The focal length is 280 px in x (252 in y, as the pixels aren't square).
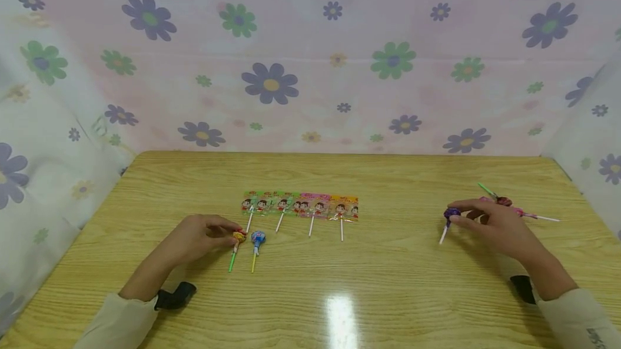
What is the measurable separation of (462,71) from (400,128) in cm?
16.2

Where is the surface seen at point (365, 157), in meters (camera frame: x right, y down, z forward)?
(0.132, -0.046, 0.650)

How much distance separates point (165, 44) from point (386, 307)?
571mm

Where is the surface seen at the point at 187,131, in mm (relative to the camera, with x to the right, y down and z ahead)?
(-269, -106, 615)

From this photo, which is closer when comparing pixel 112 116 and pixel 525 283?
pixel 525 283

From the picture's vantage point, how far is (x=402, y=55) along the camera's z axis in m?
0.429

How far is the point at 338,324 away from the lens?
0.421 metres

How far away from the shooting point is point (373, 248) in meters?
0.499

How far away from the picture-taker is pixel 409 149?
2.064 ft

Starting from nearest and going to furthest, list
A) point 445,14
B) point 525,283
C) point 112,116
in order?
1. point 445,14
2. point 525,283
3. point 112,116

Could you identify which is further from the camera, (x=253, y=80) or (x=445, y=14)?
(x=253, y=80)

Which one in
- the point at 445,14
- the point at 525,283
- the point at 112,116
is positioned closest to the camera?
the point at 445,14

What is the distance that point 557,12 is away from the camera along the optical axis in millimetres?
364

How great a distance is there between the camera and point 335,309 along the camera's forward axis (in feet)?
1.423

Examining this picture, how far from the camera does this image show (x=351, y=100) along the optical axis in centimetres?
50.9

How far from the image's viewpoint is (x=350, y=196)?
57.6 cm

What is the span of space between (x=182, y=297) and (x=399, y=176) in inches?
18.54

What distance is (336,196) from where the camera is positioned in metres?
0.573

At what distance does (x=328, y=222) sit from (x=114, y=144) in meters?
0.494

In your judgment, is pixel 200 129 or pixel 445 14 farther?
pixel 200 129

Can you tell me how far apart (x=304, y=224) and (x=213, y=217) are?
0.536 feet

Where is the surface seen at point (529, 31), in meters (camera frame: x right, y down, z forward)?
(0.331, -0.240, 0.390)

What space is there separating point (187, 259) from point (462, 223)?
439mm
